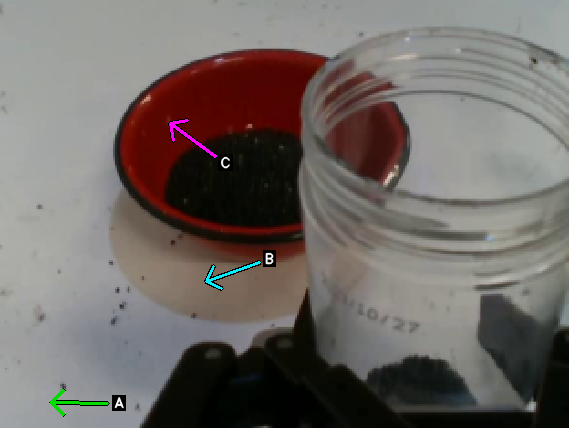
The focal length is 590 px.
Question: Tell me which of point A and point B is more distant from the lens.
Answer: Point B

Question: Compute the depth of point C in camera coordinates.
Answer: ~355 mm

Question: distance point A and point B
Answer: ~95 mm

